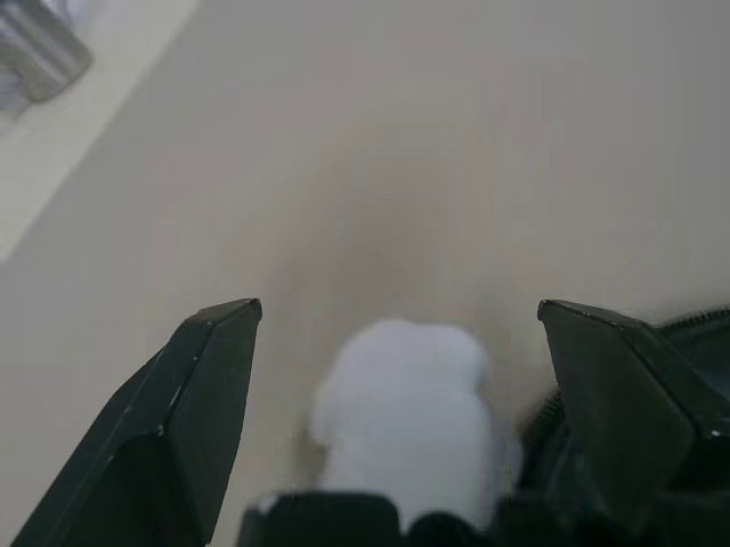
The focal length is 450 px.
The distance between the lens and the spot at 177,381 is 2.5 inches.
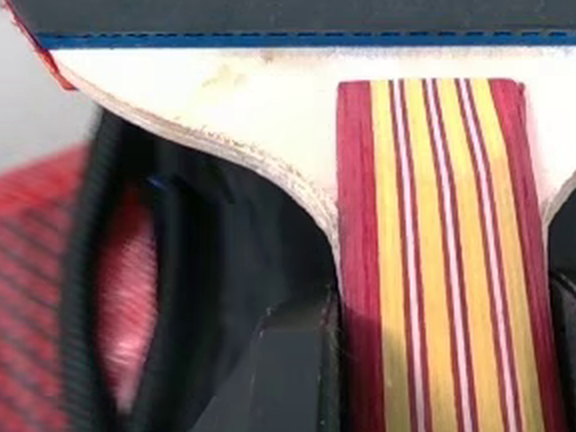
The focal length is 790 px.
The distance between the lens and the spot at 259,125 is 4.2 inches.
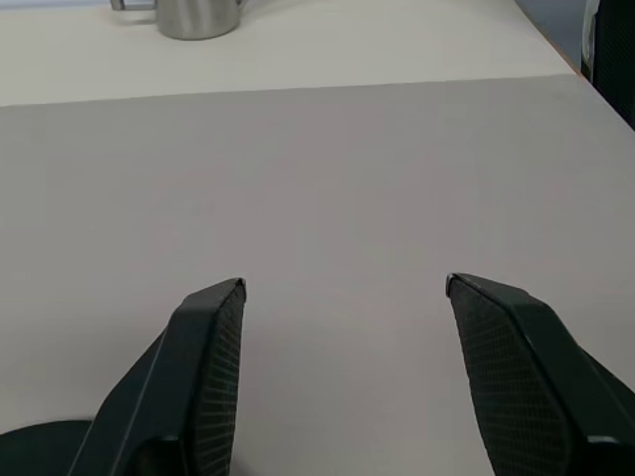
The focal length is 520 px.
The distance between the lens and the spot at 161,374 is 2.6 inches.
